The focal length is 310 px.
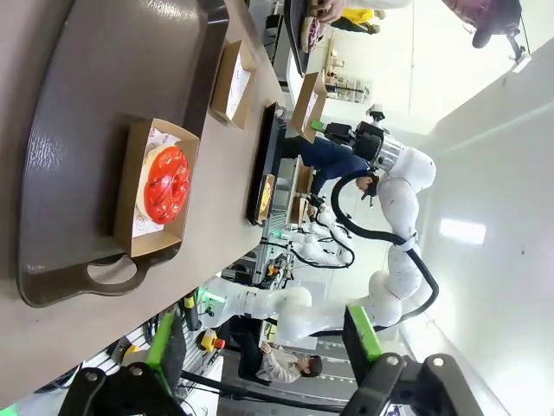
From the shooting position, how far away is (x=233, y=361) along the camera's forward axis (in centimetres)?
339.0

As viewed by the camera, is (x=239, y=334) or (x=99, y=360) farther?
(x=239, y=334)

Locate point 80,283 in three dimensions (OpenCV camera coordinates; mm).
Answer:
(-181, 66, 244)

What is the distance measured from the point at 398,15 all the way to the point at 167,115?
5106mm

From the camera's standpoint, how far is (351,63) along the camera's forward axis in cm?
440.4

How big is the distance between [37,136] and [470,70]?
5.140m

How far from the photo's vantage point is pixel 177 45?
0.351 meters

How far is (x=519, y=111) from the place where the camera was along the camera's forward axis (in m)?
2.021

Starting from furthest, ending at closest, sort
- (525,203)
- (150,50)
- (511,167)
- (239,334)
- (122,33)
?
(239,334)
(511,167)
(525,203)
(150,50)
(122,33)

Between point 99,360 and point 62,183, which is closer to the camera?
point 62,183

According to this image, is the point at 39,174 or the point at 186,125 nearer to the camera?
the point at 39,174

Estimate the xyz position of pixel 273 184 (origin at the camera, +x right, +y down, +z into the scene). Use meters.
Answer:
(-0.012, -0.094, 1.056)

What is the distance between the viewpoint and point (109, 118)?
0.268 m

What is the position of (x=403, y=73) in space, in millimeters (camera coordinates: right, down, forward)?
(1922, -2095, 4159)

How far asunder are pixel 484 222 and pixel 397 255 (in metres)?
2.375

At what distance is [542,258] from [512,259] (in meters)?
0.378

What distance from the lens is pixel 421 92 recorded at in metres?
4.115

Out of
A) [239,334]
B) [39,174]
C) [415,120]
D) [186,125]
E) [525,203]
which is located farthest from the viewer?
[415,120]

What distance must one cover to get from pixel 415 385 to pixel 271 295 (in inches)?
41.52

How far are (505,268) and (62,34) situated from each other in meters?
2.768

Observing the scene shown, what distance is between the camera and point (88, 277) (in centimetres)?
25.9

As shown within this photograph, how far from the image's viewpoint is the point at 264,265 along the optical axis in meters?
2.614

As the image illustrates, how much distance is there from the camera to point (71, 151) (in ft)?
0.746
